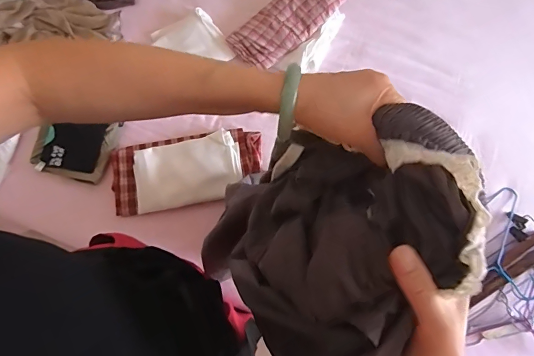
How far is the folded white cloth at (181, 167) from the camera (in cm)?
90.5
